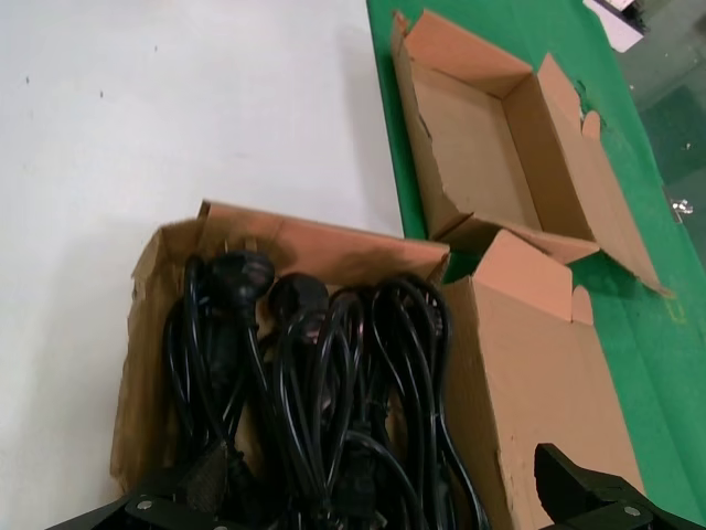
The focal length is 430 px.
Ranking the point at (338,102) and the point at (232,286) by depth, the farther comes out as the point at (338,102).
Ranking the point at (367,214) and the point at (618,19) by depth, the farther comes out as the point at (618,19).
Ranking the point at (185,84) and the point at (327,373) by depth, the farther comes out as the point at (185,84).
The point at (352,486) is at a depth of 21.7 centimeters.
